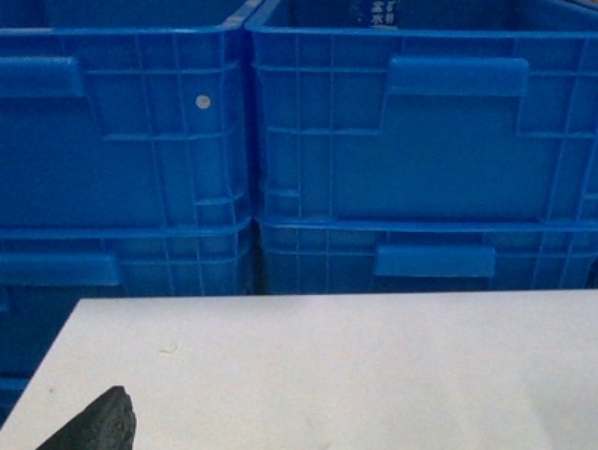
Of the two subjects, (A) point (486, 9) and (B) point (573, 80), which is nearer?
(B) point (573, 80)

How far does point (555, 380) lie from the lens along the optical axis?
0.412m

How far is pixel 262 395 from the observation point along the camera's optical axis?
411 mm

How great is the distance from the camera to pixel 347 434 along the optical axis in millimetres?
374

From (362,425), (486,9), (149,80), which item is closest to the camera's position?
(362,425)

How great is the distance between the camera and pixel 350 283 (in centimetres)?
54.7

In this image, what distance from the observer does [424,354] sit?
1.454 ft

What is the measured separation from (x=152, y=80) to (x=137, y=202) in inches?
3.92

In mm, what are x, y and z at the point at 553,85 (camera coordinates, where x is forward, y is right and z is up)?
(465, 196, 108)

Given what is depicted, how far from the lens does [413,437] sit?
1.208ft

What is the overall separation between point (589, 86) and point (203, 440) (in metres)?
0.385

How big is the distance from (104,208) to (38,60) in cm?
11.9

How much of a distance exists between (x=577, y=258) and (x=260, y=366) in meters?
0.302

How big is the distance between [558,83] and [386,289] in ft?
0.726

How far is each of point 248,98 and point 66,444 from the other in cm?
44.3

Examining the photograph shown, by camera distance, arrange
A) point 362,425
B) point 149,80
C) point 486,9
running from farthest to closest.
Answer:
point 486,9 > point 149,80 > point 362,425

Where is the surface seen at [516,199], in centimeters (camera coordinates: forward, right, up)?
(51.1, 18.5, 2.2)

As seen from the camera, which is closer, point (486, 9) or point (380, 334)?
point (380, 334)

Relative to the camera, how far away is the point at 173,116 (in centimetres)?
46.5

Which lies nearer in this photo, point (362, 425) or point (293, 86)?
point (362, 425)

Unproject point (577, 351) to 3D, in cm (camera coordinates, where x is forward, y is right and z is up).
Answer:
(43.9, 21.0, -9.5)

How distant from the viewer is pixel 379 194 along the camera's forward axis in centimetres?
51.4

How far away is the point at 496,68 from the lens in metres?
0.447
